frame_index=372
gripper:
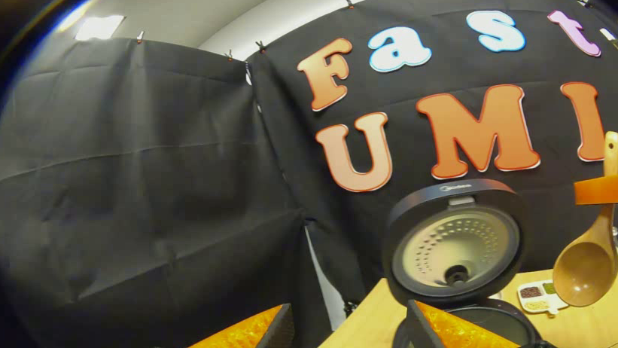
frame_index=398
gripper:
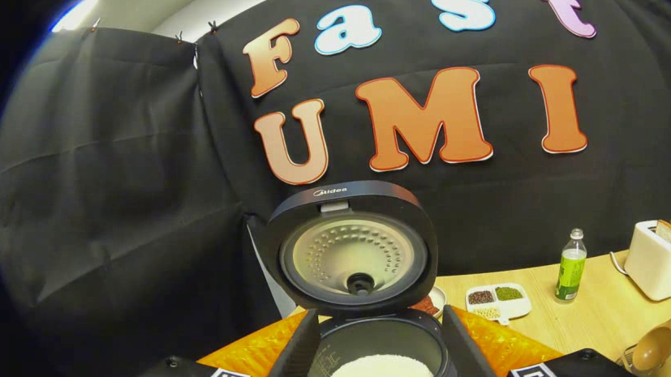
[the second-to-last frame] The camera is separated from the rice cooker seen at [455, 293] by 29.7 centimetres.
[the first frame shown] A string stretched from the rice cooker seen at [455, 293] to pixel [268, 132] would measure 109.4 centimetres.
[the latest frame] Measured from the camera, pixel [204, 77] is 102.9 centimetres away.
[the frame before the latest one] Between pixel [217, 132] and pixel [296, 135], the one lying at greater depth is pixel [296, 135].
